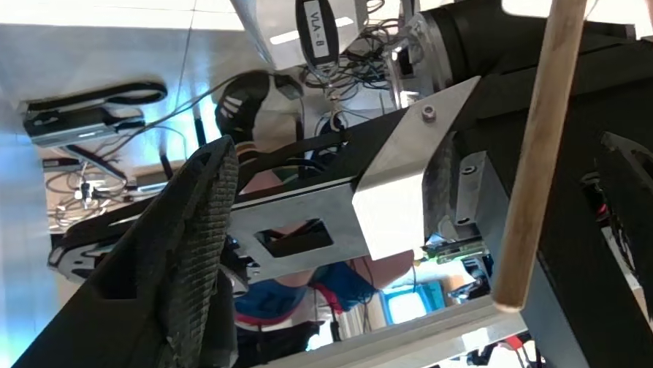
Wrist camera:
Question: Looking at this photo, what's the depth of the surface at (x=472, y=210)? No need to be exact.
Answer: 15in.

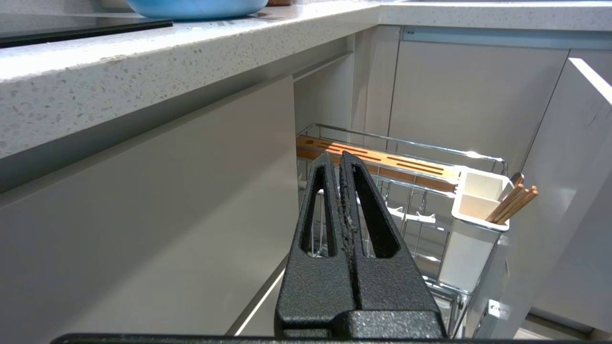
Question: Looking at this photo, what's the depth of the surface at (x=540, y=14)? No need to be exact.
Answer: 21in.

